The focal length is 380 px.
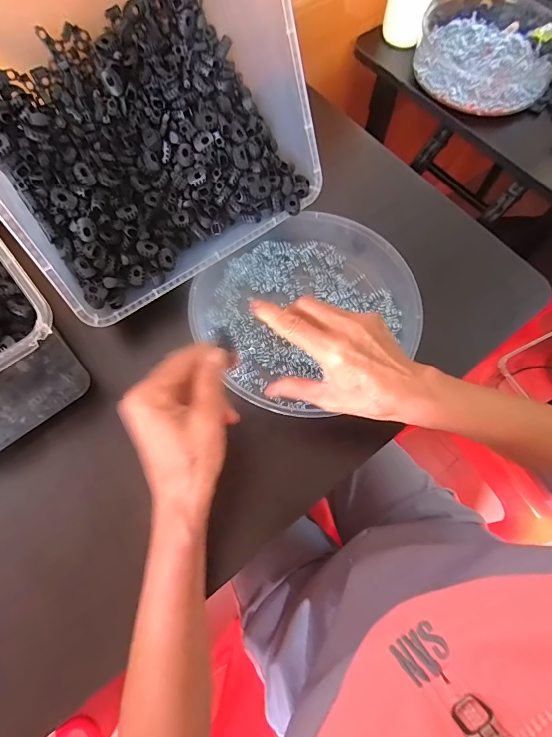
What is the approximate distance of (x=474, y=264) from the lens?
1.528 ft

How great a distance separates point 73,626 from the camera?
1.087 ft

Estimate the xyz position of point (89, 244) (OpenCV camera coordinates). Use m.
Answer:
(-0.177, -0.118, 0.365)

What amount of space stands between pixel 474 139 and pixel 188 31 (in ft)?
1.36

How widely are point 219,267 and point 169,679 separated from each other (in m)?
0.37

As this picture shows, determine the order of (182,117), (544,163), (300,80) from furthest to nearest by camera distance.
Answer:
1. (544,163)
2. (182,117)
3. (300,80)

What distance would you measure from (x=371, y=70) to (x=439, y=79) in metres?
0.13

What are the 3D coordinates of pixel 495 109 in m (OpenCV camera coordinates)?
(0.307, -0.361, 0.536)

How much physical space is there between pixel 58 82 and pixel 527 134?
2.030 ft

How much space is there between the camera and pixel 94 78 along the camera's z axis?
387 millimetres

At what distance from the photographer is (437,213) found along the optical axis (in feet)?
1.58

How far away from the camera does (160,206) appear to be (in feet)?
1.32

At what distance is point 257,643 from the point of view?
463mm

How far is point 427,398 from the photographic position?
0.964ft

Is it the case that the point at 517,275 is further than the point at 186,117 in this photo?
Yes

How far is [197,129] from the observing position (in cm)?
39.8

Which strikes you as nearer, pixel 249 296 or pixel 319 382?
pixel 319 382

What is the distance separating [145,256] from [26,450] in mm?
235

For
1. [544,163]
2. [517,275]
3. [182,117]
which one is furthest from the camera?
[544,163]

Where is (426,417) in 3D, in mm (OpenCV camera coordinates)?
(116, 37, 295)

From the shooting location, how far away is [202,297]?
1.410 feet

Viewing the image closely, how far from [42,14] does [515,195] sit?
68.7 centimetres

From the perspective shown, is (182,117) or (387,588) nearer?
(387,588)
